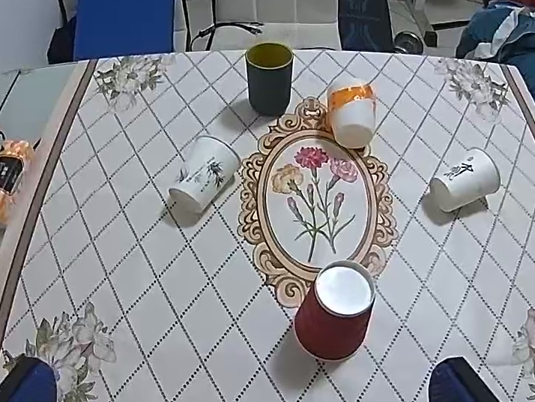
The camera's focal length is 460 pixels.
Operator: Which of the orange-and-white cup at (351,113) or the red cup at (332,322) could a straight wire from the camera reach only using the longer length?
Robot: the orange-and-white cup
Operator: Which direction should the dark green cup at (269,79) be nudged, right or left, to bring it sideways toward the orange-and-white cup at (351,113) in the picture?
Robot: right
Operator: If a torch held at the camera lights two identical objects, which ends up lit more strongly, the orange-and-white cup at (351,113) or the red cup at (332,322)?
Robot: the red cup
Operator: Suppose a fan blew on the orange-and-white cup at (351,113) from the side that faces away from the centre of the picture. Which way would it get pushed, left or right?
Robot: left
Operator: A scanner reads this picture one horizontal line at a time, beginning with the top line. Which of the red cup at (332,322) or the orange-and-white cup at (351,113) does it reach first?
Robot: the orange-and-white cup
